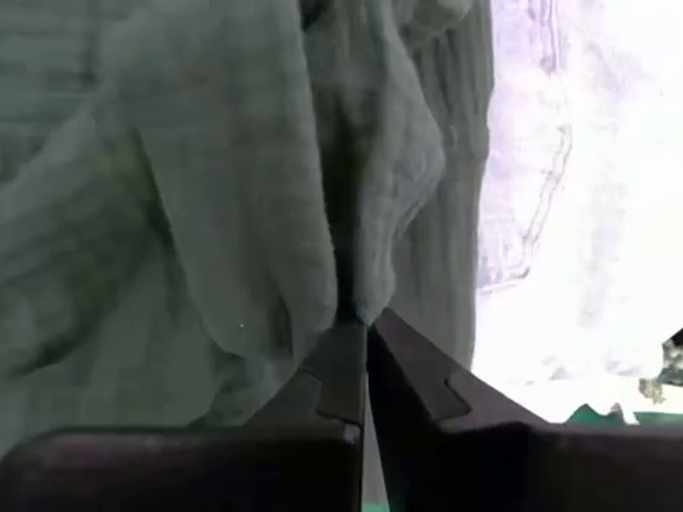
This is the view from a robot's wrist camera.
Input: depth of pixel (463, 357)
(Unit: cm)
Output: Maybe 16.0 cm.
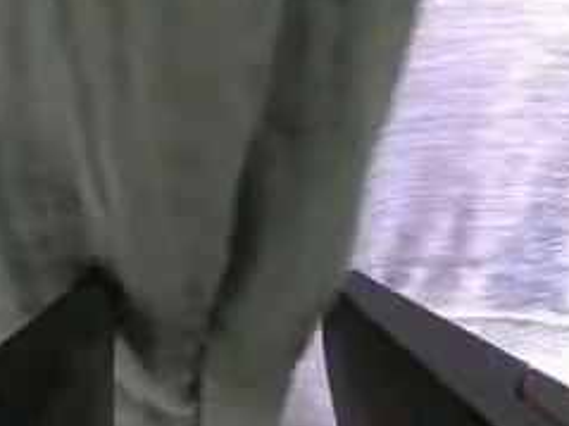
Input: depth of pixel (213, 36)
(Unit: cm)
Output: Maybe 8.3 cm.
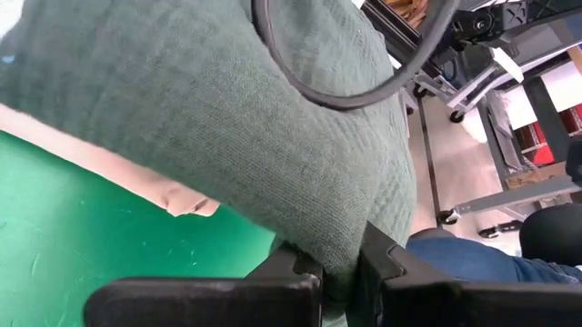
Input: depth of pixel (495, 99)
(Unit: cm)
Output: Maybe 233.1 cm.
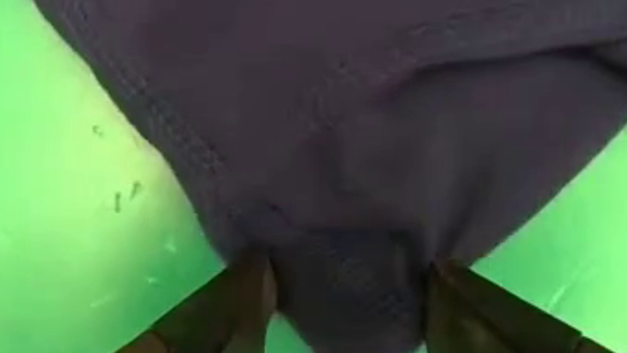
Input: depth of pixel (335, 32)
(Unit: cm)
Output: Maybe 10.7 cm.
